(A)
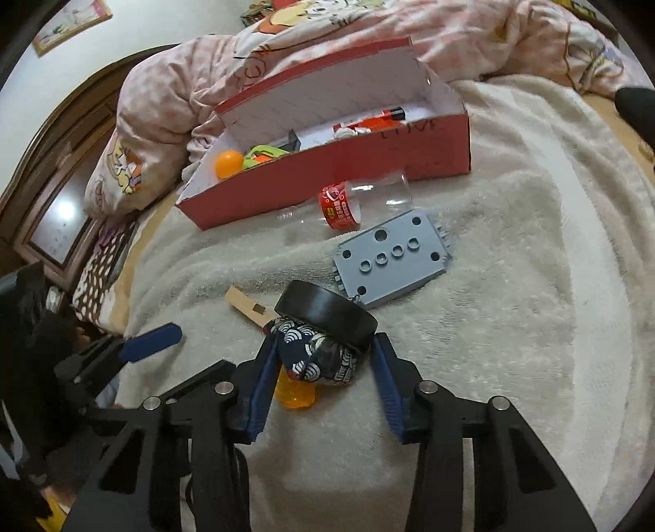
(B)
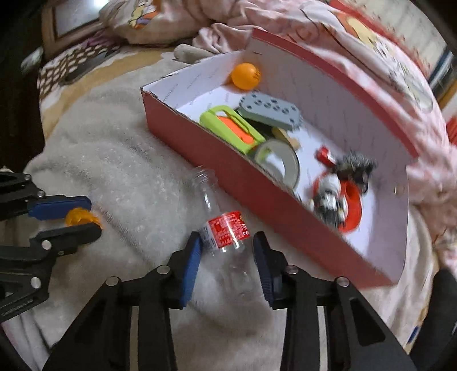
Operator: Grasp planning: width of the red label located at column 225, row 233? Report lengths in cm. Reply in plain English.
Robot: Approximately 2.2 cm.
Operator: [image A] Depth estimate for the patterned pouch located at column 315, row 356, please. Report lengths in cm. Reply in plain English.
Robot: About 10.3 cm.
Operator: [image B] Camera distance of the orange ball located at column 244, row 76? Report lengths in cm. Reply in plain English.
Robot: Roughly 18.9 cm.
